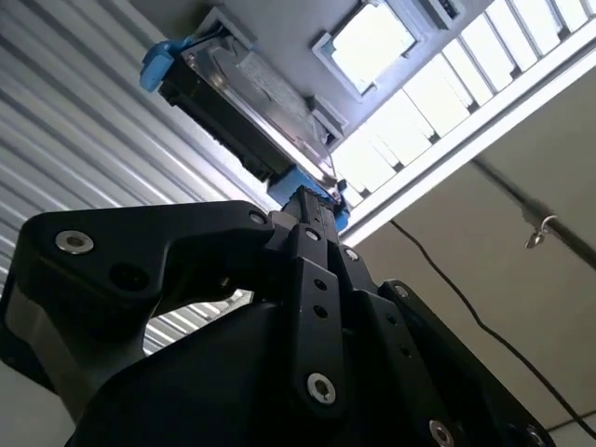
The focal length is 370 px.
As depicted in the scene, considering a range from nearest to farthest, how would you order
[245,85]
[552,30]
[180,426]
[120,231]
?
1. [180,426]
2. [120,231]
3. [245,85]
4. [552,30]

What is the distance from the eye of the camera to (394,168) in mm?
343

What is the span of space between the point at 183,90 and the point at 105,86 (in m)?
0.19

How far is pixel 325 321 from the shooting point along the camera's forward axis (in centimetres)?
8.2

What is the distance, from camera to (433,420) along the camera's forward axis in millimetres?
68

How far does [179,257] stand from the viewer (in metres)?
0.09

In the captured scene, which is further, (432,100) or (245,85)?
(432,100)

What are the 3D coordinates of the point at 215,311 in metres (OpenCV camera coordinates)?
(-0.097, 0.108, 0.442)

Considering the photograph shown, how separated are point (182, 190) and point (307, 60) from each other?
0.541 feet

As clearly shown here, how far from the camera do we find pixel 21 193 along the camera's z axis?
35.2cm

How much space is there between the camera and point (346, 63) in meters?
0.28

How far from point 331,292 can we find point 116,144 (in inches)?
11.82

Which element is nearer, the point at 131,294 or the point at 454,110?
the point at 131,294

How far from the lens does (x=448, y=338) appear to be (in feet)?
0.33

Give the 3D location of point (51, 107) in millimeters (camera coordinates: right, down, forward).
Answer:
(-207, -96, 309)

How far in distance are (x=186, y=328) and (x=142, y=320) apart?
41.0 centimetres

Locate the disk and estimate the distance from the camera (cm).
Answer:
[250,98], 17.2 cm

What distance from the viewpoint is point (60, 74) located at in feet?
0.97
